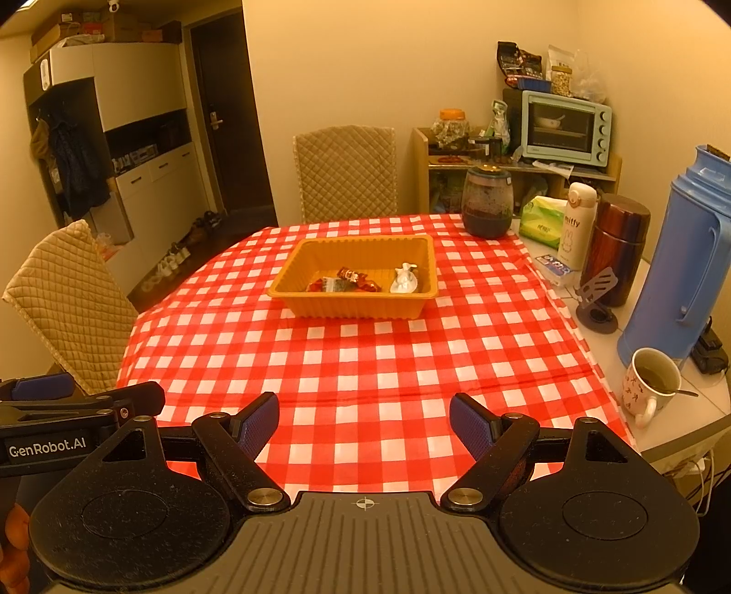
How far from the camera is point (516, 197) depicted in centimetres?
152.3

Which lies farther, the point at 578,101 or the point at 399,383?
the point at 578,101

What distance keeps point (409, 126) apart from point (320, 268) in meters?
1.10

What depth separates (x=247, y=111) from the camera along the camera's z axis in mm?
2677

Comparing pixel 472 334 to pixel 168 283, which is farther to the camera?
pixel 168 283

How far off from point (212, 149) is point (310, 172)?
7.519 feet

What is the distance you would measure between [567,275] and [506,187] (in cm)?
25.2

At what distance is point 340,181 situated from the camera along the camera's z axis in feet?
4.53

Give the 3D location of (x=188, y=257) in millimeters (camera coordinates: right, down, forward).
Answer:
(-1495, -494, 2592)

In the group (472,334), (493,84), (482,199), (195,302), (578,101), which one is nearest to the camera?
(472,334)

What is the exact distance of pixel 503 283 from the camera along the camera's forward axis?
615 millimetres

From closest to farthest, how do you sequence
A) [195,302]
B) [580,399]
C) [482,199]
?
1. [580,399]
2. [195,302]
3. [482,199]

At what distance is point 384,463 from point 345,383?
5.30 inches

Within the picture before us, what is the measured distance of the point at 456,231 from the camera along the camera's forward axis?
80.3 cm

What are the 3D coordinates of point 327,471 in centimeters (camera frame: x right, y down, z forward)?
(-4.3, 17.9, 36.0)

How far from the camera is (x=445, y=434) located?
385 millimetres

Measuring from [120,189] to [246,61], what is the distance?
5.464 ft

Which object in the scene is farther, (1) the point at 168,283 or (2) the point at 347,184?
(1) the point at 168,283

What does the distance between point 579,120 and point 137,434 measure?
5.413ft

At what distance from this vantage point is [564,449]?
0.08 meters

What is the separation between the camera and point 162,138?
2389mm

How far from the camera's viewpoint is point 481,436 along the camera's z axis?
99 millimetres

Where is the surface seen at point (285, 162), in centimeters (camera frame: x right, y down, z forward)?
(-39.8, -75.8, 154.8)
